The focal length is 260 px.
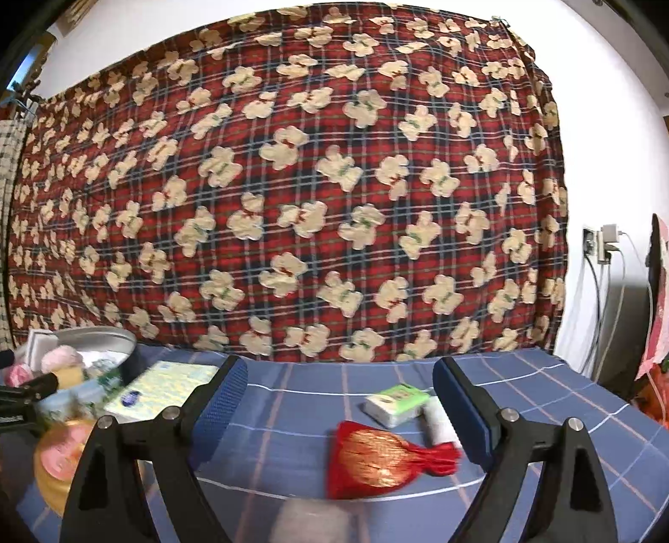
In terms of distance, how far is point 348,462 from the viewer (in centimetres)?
17.5

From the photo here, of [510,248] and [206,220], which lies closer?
[206,220]

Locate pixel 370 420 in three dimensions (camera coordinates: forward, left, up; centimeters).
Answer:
(27.4, -4.3, -17.8)

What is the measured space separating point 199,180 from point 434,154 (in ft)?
1.36

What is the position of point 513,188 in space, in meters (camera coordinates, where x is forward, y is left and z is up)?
(0.433, -0.372, 0.182)

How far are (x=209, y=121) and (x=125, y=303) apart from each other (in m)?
0.39

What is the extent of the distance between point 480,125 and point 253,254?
0.51m

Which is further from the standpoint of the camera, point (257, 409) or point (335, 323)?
point (335, 323)

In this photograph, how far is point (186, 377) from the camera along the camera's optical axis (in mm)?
245

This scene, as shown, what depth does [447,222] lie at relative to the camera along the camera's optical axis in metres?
0.43

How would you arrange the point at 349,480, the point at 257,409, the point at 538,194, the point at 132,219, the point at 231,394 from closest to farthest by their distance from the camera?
the point at 231,394 → the point at 349,480 → the point at 257,409 → the point at 132,219 → the point at 538,194

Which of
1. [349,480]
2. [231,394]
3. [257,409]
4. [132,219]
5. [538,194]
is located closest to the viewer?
[231,394]

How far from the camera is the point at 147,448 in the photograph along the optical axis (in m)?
0.05

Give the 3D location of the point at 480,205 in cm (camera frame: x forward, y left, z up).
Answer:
(42.3, -27.1, 12.8)

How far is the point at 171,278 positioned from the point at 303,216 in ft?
0.85

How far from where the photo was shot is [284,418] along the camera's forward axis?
272 millimetres

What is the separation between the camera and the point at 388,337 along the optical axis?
453mm

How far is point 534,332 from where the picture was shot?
0.45m

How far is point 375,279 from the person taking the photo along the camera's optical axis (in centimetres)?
44.1

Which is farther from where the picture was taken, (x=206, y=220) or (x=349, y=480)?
(x=206, y=220)

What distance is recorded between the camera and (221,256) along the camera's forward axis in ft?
1.33

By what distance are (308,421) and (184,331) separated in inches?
11.88

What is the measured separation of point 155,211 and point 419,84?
545 mm
